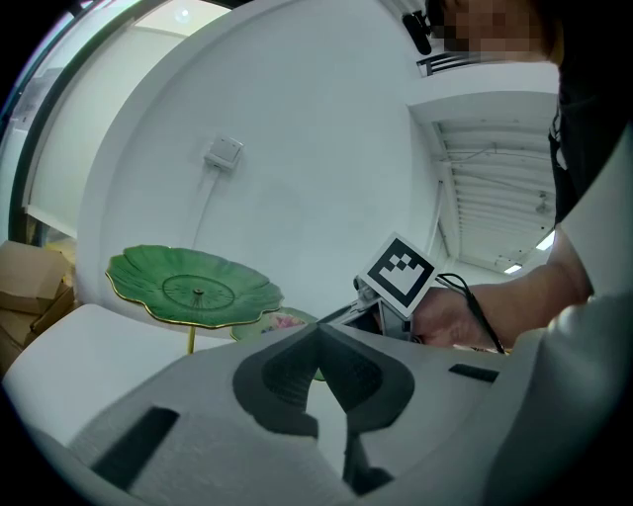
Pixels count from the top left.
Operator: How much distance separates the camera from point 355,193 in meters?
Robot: I'd estimate 0.666 meters.
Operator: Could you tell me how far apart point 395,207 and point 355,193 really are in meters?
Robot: It's about 0.409 meters.
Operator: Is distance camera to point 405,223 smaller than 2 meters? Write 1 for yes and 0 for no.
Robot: 1
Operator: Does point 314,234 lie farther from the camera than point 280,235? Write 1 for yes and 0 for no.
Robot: 1
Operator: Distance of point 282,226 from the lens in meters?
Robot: Roughly 0.506 meters.
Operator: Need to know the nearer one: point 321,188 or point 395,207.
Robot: It's point 321,188.
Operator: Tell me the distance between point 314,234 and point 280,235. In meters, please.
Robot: roughly 0.140 meters
